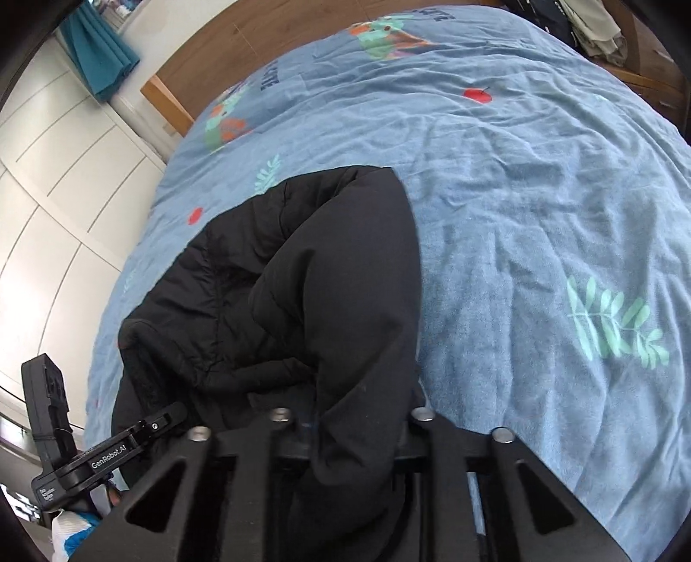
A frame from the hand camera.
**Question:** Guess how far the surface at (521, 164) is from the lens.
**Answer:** I'd estimate 0.18 meters.

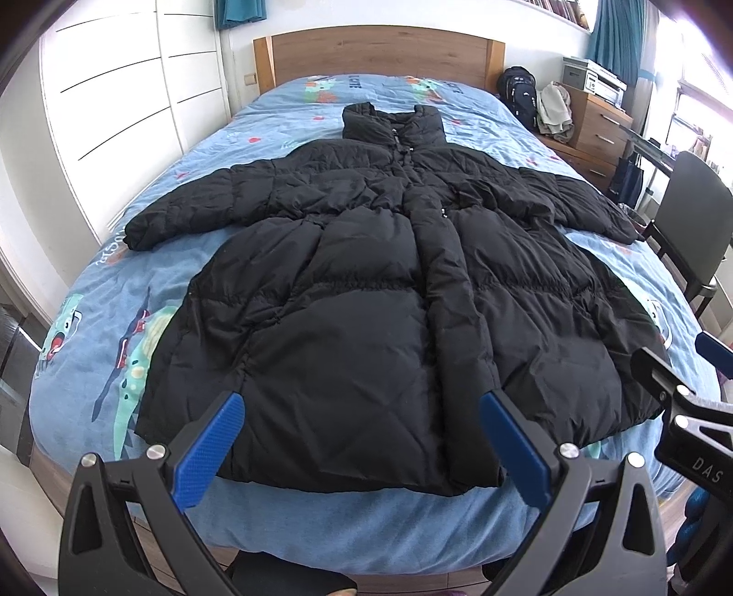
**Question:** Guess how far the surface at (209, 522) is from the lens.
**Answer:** I'd estimate 0.17 meters.

